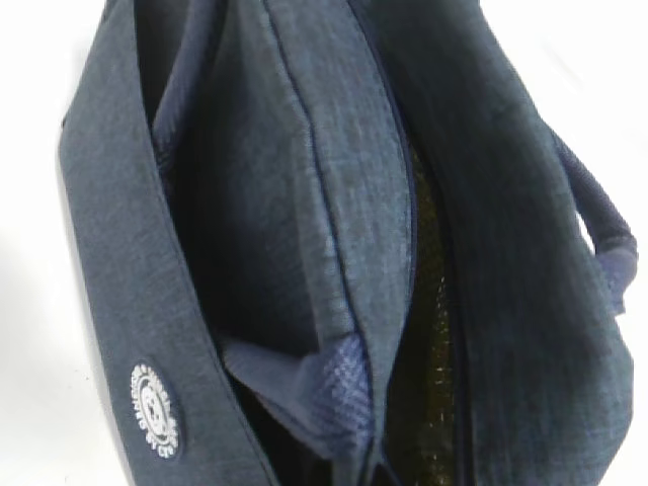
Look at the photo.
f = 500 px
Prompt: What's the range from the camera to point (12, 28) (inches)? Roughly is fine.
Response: It's 12 inches away.

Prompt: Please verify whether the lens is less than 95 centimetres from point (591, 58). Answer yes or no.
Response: Yes.

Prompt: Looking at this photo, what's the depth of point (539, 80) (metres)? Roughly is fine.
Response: Estimated at 0.46 metres.

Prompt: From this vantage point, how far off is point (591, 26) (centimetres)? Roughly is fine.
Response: Close to 51 centimetres.

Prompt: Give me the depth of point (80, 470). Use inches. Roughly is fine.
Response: Somewhere near 10 inches.

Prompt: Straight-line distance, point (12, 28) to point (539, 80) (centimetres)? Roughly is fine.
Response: About 41 centimetres.

